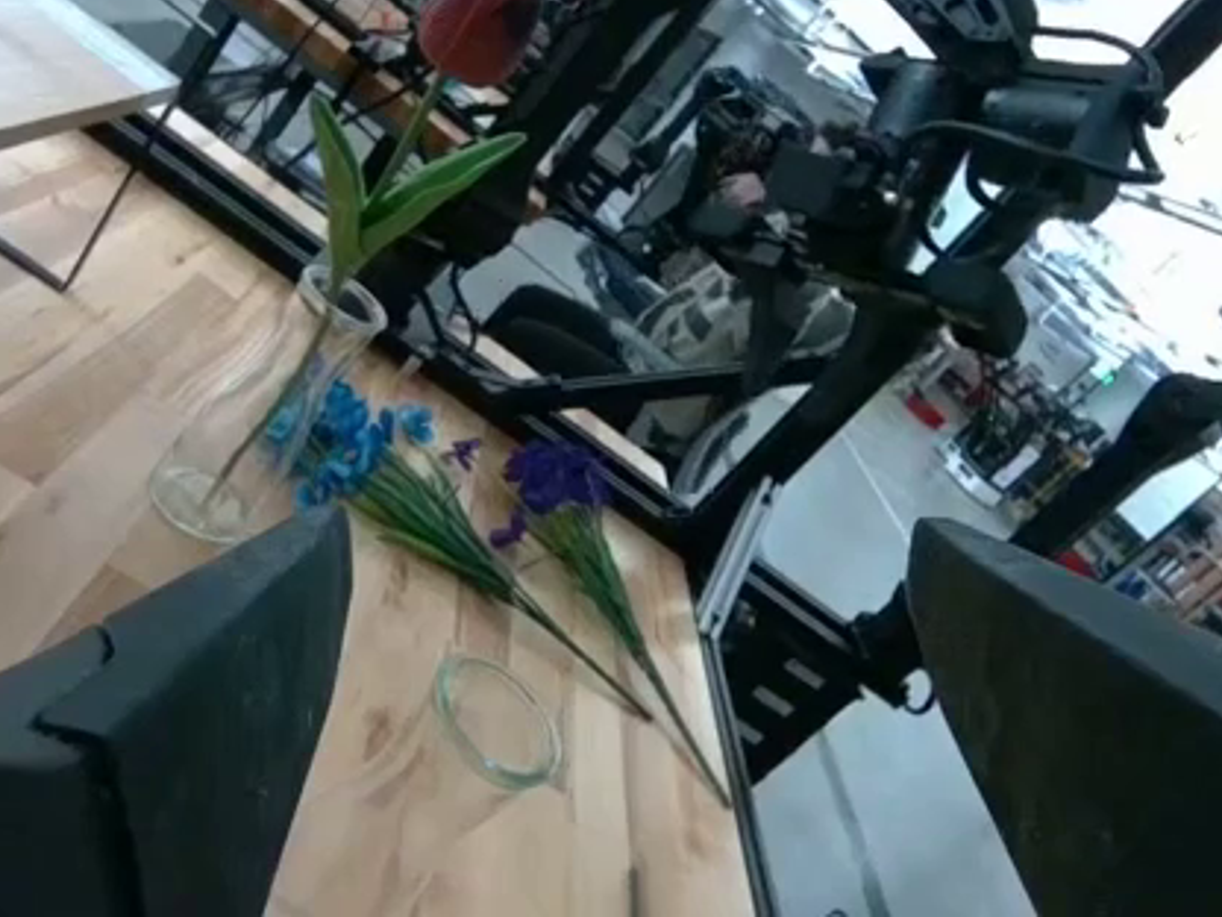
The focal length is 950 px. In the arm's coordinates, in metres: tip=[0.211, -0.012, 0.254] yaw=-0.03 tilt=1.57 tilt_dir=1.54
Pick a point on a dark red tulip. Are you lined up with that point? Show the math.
Dark red tulip: pixel (480, 16)
Spot straight below the gripper: below the image
Error right in the image ≈ -0.068 m
Error up in the image ≈ 0.240 m
Image right, in the arm's axes = (cos(yaw), sin(yaw)) = (cos(-0.03), sin(-0.03)) = (1.000, -0.030)
Image up, in the arm's axes = (-sin(yaw), cos(yaw)) = (0.030, 1.000)
Move = error right × image right + error up × image up = -0.068 × (1.000, -0.030) + 0.240 × (0.030, 1.000) = (-0.061, 0.242) m
Goal = tip + move = (0.211, -0.012) + (-0.061, 0.242) = (0.150, 0.230) m
Distance to move = √((-0.061)² + 0.242²) = 0.250 m
Lined up (within 0.02 m)? 0.250 ≥ 0.02, so no
